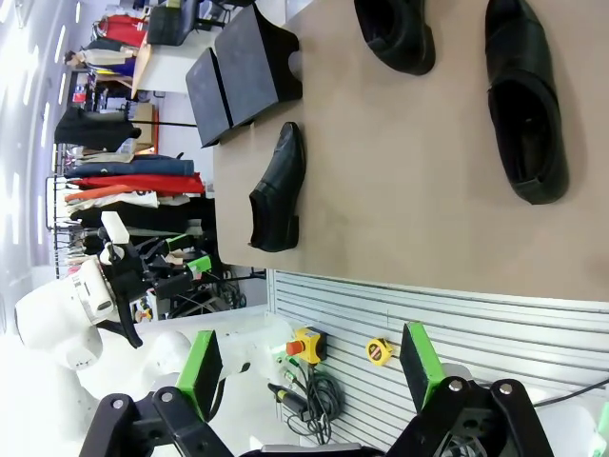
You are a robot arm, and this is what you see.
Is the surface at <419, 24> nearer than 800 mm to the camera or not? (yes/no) Yes
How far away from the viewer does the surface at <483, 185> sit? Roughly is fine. 400 mm
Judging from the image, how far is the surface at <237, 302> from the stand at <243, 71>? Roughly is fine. 2777 mm
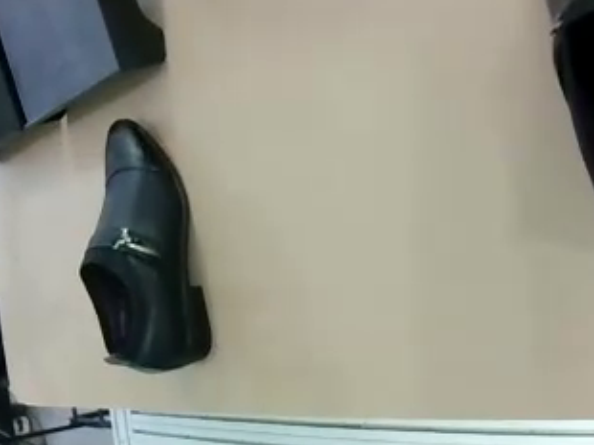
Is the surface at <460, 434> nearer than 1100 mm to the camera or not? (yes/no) Yes
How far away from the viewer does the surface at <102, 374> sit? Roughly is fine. 828 mm
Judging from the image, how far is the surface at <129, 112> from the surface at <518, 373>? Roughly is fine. 516 mm
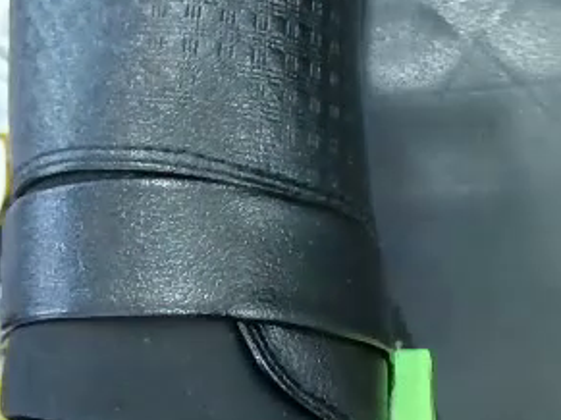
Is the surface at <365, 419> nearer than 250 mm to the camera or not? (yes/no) Yes
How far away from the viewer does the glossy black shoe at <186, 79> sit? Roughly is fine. 107 mm
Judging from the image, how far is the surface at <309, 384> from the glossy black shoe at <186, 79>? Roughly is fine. 50 mm
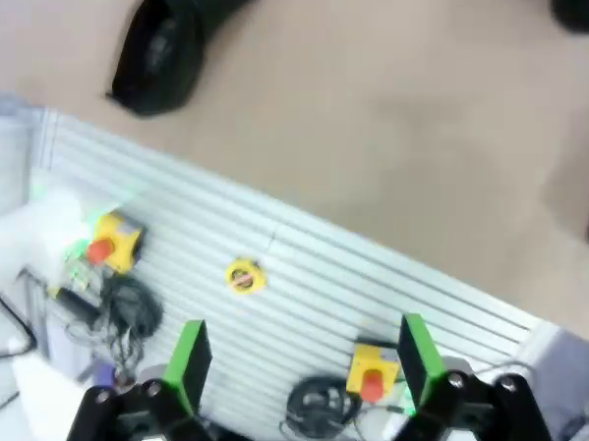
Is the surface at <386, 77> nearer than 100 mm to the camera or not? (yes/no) No
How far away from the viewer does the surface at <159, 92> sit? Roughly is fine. 296 mm
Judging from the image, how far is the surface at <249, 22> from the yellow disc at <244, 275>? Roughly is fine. 376 mm
